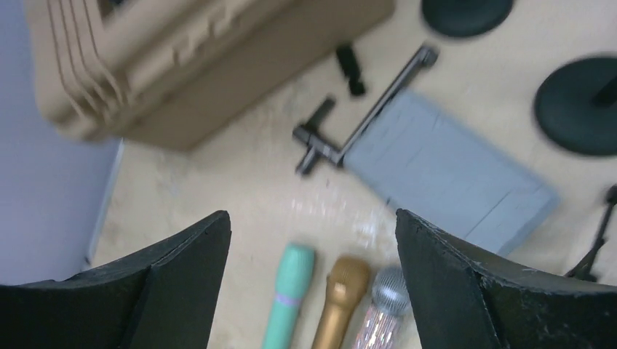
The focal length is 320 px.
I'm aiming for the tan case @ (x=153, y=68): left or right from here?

Left

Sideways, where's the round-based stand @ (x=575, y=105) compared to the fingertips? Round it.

27 centimeters to the right

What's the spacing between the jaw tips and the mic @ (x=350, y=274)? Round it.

Approximately 23 centimeters

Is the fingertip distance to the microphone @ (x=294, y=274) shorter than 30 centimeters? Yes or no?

Yes

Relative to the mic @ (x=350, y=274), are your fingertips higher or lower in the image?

Higher

